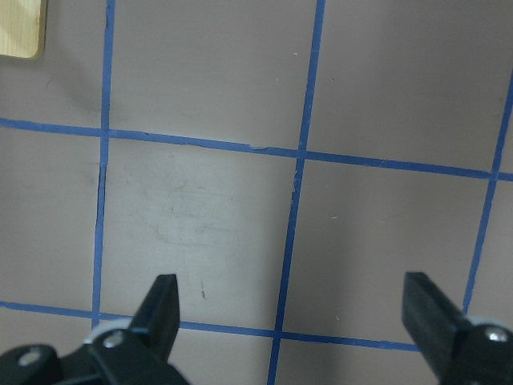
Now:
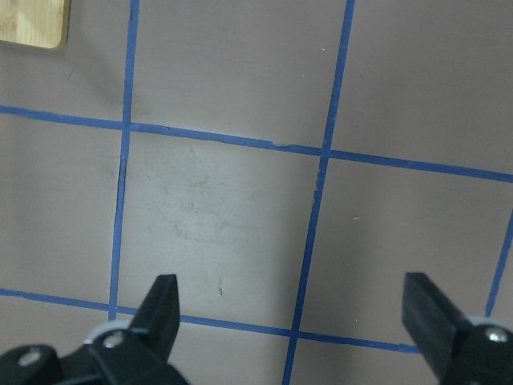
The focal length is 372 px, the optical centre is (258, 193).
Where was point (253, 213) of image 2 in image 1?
[233, 216]
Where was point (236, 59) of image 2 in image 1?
[211, 65]
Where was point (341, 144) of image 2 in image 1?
[316, 145]
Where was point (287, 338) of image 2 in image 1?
[270, 338]
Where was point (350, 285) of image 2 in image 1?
[331, 284]
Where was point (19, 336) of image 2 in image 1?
[2, 346]
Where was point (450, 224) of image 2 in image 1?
[425, 220]
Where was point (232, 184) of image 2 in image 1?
[211, 188]
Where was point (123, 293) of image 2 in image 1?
[106, 300]
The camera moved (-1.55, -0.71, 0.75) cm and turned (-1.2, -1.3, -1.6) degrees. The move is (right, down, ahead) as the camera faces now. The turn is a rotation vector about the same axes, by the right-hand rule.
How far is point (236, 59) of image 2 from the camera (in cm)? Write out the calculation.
In image 1: (211, 65)
Lens distortion: small
With the camera's turn undone = (211, 65) rotated by (1.2, 1.3, 1.6) degrees = (223, 55)
Shift in x = 223 - 236 = -13 px
Pixels from centre = 223 - 258 = -35 px
Depth = (focal length * move right - pixels from centre * move ahead) / shift = (372 * (-1.55) - (-35) * 0.75) / (-13) = (-576.6 - (-26.25)) / (-13) = -550.35 / (-13) = 42.3 cm
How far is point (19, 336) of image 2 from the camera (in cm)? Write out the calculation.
In image 1: (2, 346)
Lens distortion: small
With the camera's turn undone = (2, 346) rotated by (1.2, 1.3, 1.6) degrees = (12, 328)
Shift in y = 328 - 336 = -8 px, too small to triangulate
Estimated depth: about 49.1 cm
